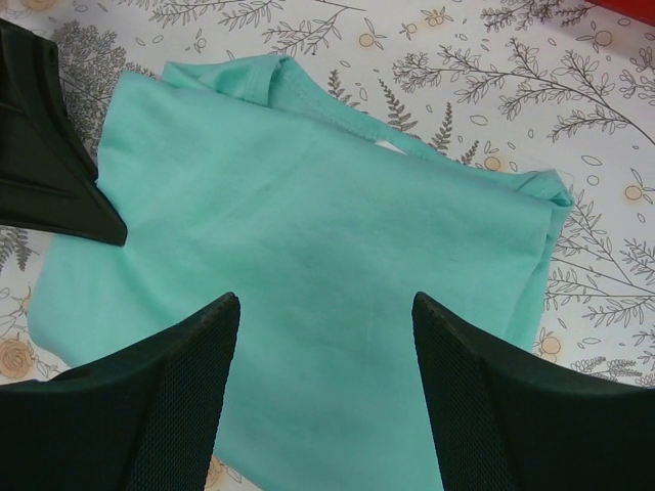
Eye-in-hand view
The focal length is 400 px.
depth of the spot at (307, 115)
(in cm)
24
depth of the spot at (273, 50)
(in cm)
25
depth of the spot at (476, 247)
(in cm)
22
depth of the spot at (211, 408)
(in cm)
11
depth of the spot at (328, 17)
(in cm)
25
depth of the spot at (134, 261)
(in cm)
25
